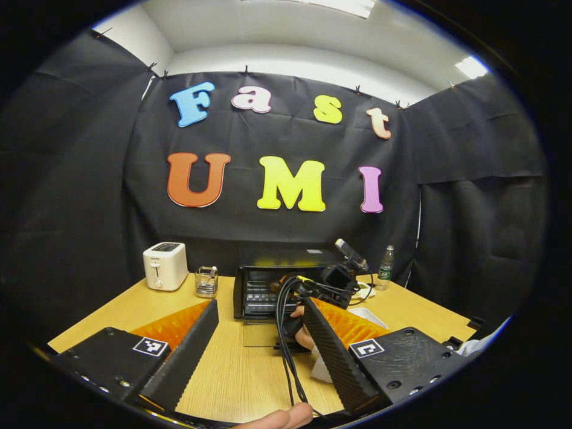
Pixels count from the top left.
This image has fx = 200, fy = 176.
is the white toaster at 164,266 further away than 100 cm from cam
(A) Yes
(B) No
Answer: (B)
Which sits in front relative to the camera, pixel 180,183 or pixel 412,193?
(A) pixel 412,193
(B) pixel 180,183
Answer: (B)
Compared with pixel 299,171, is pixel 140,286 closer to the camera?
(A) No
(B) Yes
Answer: (B)
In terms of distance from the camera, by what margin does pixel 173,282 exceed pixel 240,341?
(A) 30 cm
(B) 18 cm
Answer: (B)
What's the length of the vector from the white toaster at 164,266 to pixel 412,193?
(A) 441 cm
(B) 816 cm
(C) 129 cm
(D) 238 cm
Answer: (C)
